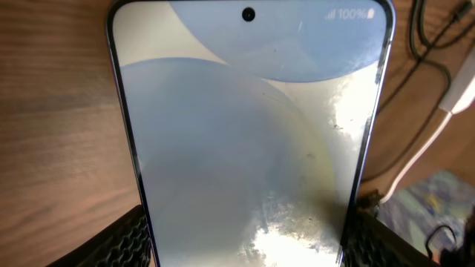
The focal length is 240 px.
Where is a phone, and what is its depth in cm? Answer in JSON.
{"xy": [249, 75], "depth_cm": 6.9}
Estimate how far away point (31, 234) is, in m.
0.194
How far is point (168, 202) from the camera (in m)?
0.085
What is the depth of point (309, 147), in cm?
7.7
